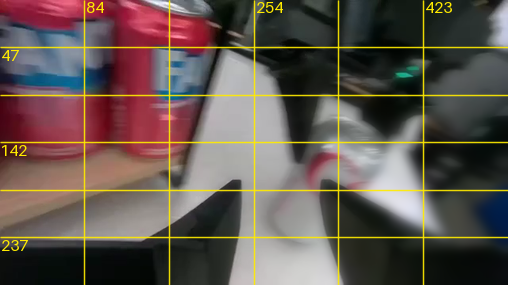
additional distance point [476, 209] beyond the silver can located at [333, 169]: 2.144 m
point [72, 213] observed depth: 0.207 m
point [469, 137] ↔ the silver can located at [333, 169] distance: 0.714 m
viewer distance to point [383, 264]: 0.061 m
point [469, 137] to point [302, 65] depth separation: 0.523 m
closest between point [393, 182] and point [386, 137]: point [386, 137]
